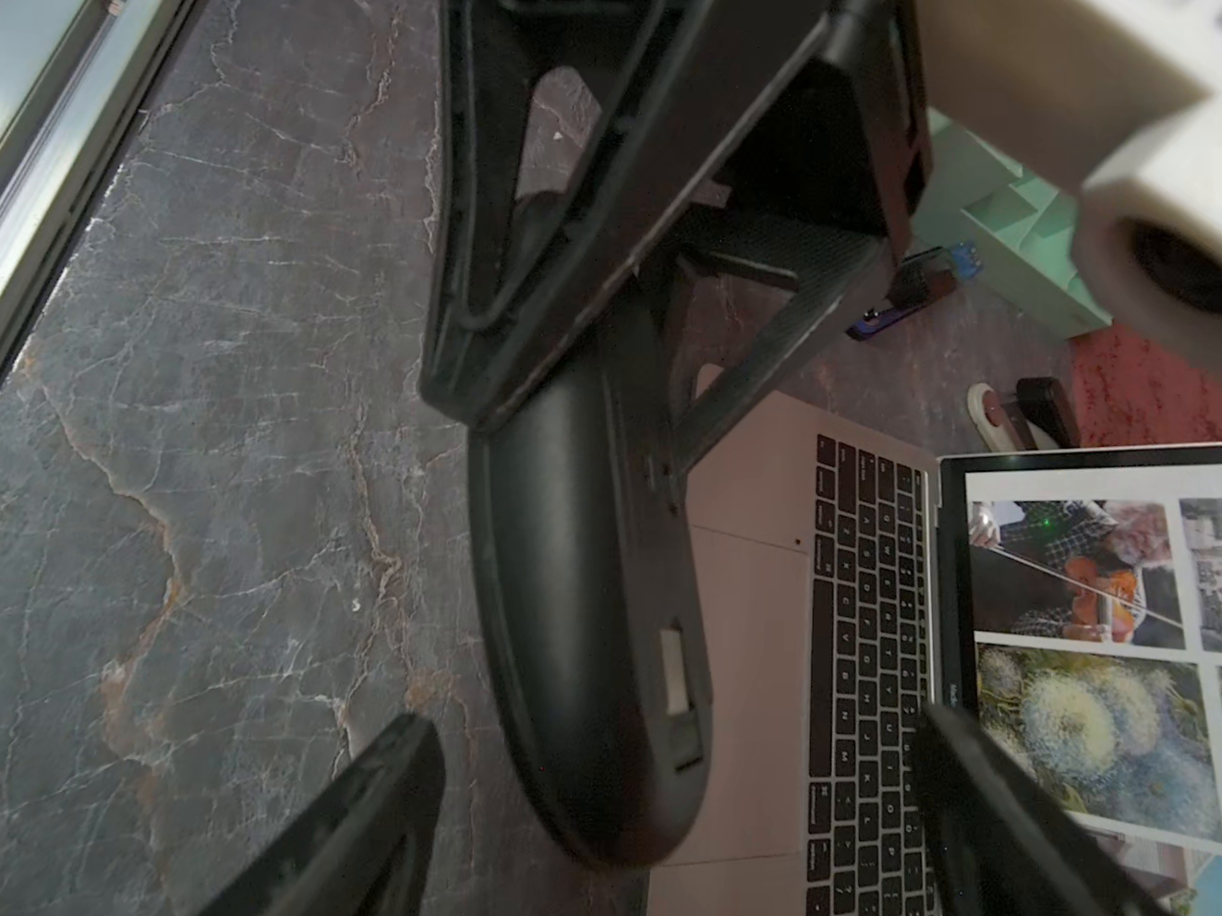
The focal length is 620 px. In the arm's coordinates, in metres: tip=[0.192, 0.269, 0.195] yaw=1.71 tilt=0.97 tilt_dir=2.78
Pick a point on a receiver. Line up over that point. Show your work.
Receiver: pixel (674, 675)
Going straight down, the gripper lands at: (675, 747)
Error right in the picture ~ -0.002 m
Error up in the picture ~ 0.009 m
Picture right, in the arm's axes = (cos(yaw), sin(yaw)) = (cos(1.71), sin(1.71)) = (-0.139, 0.990)
Picture up, in the arm's axes = (-sin(yaw), cos(yaw)) = (-0.990, -0.139)
Move = error right * picture right + error up * picture up = -0.002 * (-0.139, 0.990) + 0.009 * (-0.990, -0.139) = (-0.009, -0.003) m
New position = tip + move = (0.192, 0.269) + (-0.009, -0.003) = (0.183, 0.266) m
Distance to move = sqrt((-0.009)**2 + (-0.003)**2) = 0.009 m
Lined up already (within 0.02 m)? 0.009 < 0.02, so yes
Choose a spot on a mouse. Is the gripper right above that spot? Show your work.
Mouse: pixel (591, 620)
Going straight down, the gripper lands at: (675, 747)
Error right in the picture ~ -0.020 m
Error up in the picture ~ 0.016 m
Picture right, in the arm's axes = (cos(yaw), sin(yaw)) = (cos(1.71), sin(1.71)) = (-0.139, 0.990)
Picture up, in the arm's axes = (-sin(yaw), cos(yaw)) = (-0.990, -0.139)
Move = error right * picture right + error up * picture up = -0.020 * (-0.139, 0.990) + 0.016 * (-0.990, -0.139) = (-0.013, -0.022) m
New position = tip + move = (0.192, 0.269) + (-0.013, -0.022) = (0.179, 0.247) m
Distance to move = sqrt((-0.013)**2 + (-0.022)**2) = 0.026 m
Lined up (within 0.02 m)? 0.026 >= 0.02, so no
